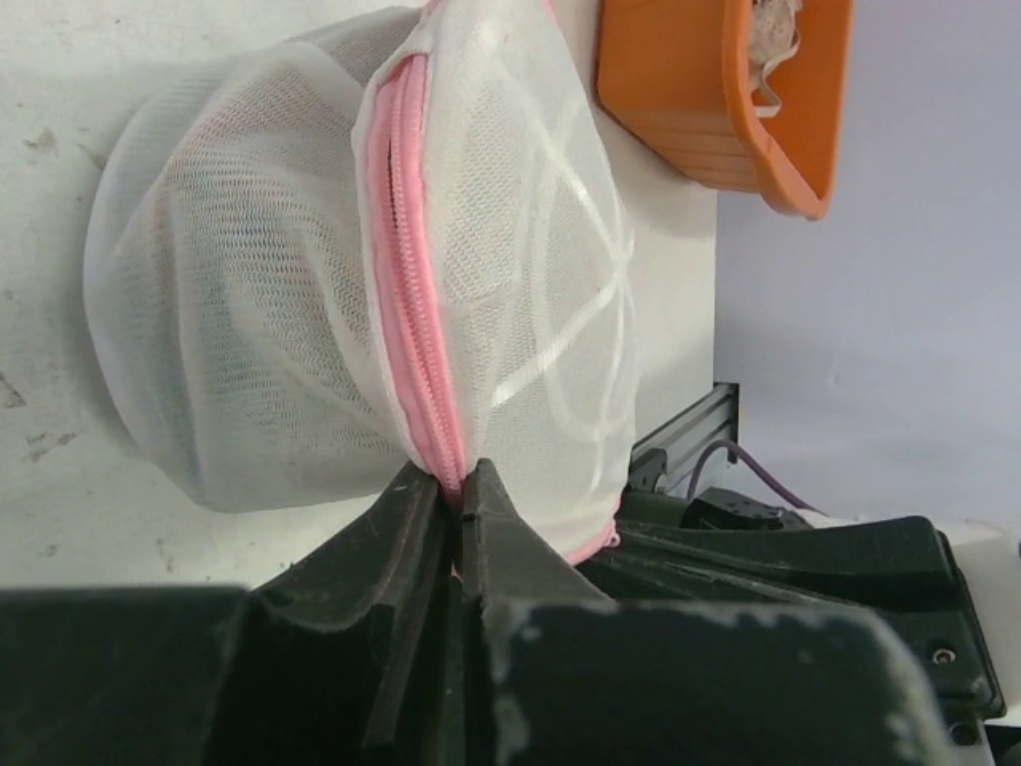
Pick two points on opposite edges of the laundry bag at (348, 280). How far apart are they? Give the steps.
True size ≈ 15.6 cm
Edges: (85, 280), (626, 280)
Apparent size = 626 - 85 = 541 px
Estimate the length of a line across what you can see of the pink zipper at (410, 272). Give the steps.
True size ≈ 7.5 cm
Edges: (391, 75), (431, 472)
Apparent size = √((431 - 391)² + (472 - 75)²) = 399 px
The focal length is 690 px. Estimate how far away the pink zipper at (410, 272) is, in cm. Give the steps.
Depth = focal length × true size / apparent size = 690 × 7.5 / 399 = 13.0 cm
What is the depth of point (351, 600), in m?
0.074
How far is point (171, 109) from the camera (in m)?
0.210
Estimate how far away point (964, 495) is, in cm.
65.1
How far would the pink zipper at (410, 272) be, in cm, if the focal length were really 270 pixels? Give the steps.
Depth = focal length × true size / apparent size = 270 × 7.5 / 399 = 5.1 cm
